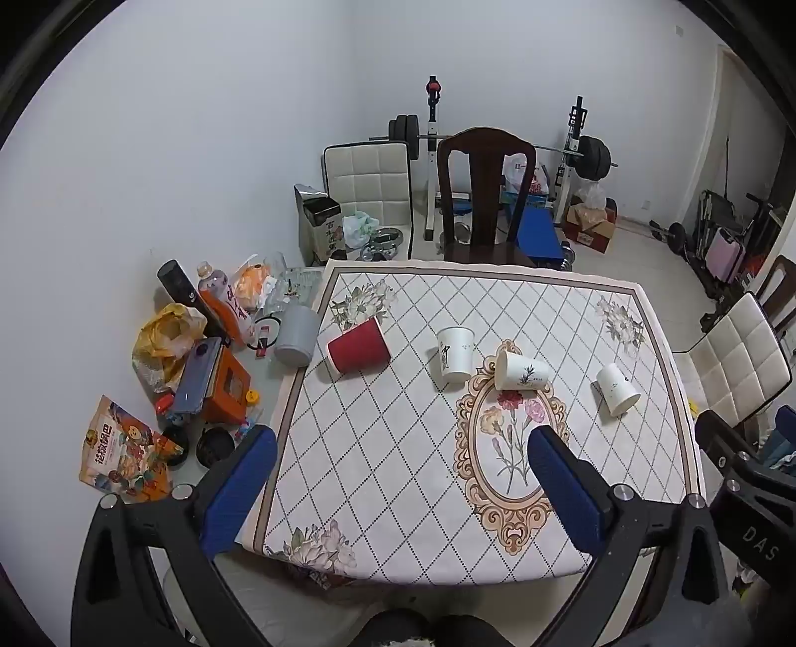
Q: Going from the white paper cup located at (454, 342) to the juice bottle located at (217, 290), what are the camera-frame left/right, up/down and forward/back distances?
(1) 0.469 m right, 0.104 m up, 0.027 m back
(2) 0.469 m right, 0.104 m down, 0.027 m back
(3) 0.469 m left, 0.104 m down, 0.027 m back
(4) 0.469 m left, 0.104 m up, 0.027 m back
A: 4
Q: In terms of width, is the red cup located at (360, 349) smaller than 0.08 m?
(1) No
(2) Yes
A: 1
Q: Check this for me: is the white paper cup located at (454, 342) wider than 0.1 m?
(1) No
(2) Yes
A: 1
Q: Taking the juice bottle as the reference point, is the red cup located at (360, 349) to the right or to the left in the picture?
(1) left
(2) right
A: 2
